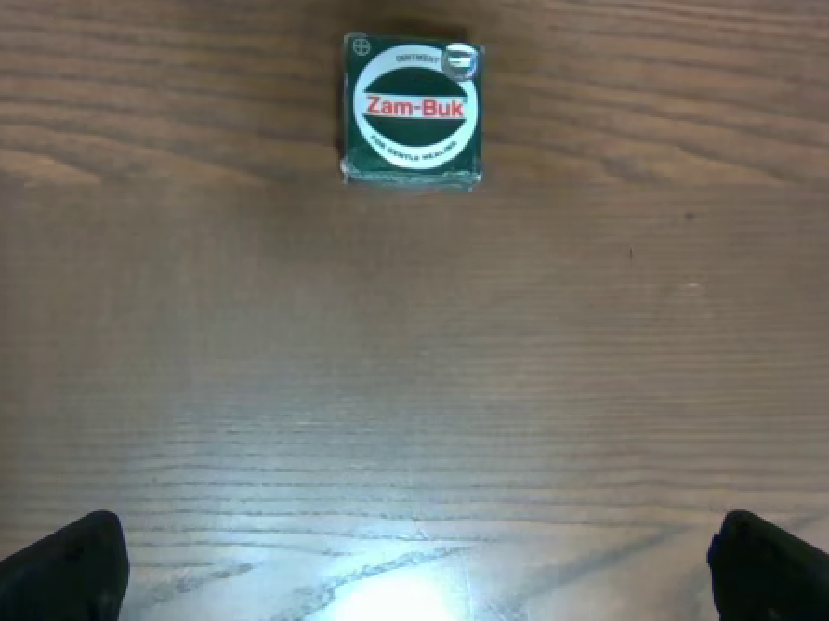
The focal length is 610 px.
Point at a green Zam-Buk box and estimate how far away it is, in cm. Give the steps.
Location: (413, 79)
Opposite edges: (411, 184), (413, 39)
Apparent size = √((413 − 411)² + (184 − 39)²) = 145 px
Actual size ≈ 6.5 cm
Distance = focal length × actual size ÷ apparent size = 610 × 6.5 ÷ 145 = 27.3 cm
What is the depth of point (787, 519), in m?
0.324
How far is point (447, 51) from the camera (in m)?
0.271
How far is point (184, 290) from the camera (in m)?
0.283
